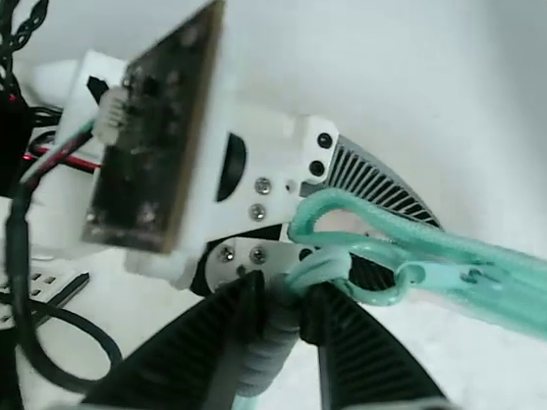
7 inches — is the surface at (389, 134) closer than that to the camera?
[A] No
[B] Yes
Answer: A
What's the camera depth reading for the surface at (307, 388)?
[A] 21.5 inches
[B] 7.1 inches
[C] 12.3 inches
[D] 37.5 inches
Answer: C
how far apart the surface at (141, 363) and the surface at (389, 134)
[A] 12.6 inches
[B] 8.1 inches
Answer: A
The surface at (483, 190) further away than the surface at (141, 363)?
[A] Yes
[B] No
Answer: A
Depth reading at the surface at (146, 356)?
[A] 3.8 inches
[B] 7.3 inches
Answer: A
